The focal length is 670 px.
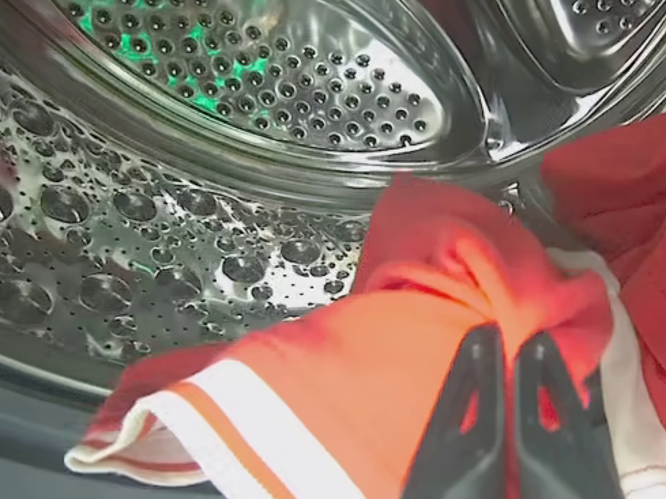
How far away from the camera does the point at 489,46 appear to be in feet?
1.40

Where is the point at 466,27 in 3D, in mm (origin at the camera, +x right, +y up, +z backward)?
(85, 143, -422)

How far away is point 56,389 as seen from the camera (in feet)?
0.82

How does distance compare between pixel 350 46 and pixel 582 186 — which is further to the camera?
pixel 350 46

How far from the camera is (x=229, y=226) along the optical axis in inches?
18.05

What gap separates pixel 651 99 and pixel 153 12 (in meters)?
0.32

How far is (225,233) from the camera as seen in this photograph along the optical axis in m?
0.45

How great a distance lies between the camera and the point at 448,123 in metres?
0.46

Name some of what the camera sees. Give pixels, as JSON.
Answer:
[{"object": "red clothes", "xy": [432, 267]}]

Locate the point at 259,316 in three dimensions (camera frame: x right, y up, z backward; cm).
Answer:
(-4.1, -4.0, -40.8)

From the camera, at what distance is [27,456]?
226mm

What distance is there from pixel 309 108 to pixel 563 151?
20.4 cm

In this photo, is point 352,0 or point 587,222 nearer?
point 587,222

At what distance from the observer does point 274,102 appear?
47.5 centimetres

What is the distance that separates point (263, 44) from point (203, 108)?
6.3 cm

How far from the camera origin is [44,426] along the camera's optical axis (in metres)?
0.24

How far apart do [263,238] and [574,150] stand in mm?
218
